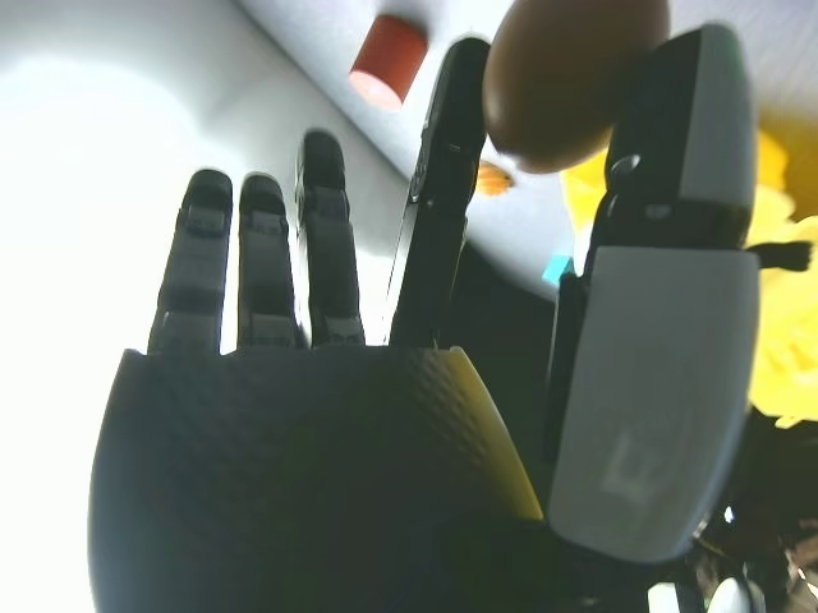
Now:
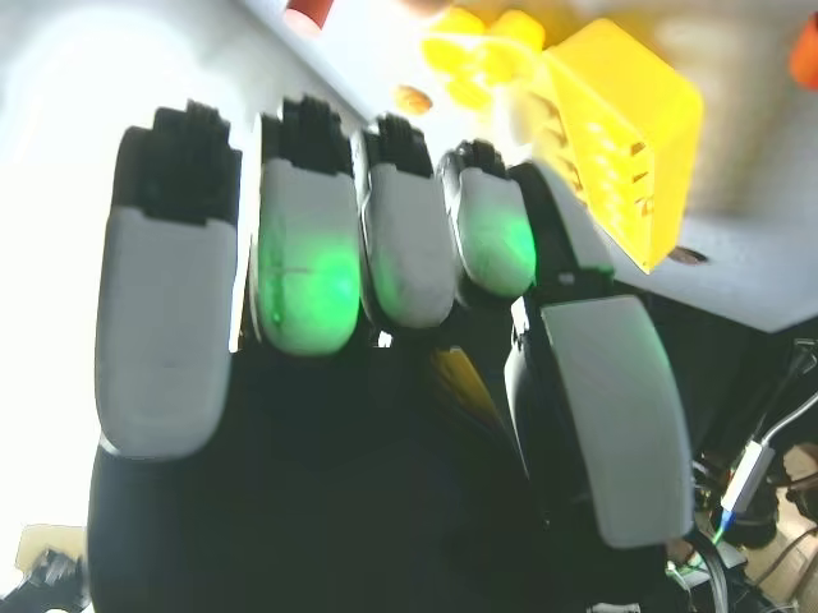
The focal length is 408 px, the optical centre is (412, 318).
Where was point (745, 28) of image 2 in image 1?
out of view
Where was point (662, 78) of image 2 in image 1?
out of view
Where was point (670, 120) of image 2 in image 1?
out of view
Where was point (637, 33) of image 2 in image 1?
out of view
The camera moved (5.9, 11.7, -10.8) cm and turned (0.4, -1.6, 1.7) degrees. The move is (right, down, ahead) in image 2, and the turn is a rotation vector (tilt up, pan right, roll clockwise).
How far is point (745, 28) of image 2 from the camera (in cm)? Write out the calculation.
Match in image 1: out of view, so can't triangulate
Depth by eye ≈ 18.1 cm
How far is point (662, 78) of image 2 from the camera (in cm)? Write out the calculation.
Match in image 1: out of view, so can't triangulate
Depth by eye ≈ 21.4 cm
